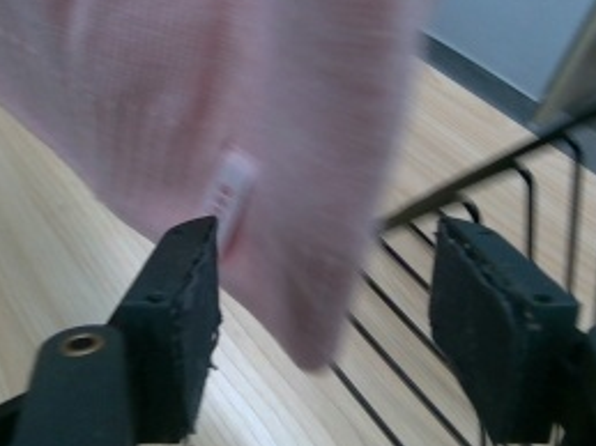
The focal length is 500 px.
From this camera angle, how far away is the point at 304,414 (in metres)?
0.294

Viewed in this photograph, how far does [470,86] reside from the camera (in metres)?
1.560

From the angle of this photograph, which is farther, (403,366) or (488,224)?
(488,224)

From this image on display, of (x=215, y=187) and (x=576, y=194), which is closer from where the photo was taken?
(x=215, y=187)

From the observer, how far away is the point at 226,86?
12.5 centimetres

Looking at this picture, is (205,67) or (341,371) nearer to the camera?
(205,67)

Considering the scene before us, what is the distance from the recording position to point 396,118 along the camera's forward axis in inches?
3.21

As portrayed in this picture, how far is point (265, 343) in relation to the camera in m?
0.320

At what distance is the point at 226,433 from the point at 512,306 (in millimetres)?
246

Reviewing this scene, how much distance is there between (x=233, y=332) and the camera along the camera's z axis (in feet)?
1.060

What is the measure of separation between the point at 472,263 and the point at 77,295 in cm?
30.3

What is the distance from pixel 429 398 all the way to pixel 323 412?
0.065 meters

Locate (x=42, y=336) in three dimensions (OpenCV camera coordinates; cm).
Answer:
(-16.0, 7.1, 30.8)

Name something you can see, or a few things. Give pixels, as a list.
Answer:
- small white label (231,194)

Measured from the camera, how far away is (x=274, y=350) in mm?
317

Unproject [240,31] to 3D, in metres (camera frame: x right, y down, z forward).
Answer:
(-0.014, -0.046, 0.118)

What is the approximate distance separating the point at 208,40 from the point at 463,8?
1.565 meters

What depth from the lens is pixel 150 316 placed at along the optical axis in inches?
2.72
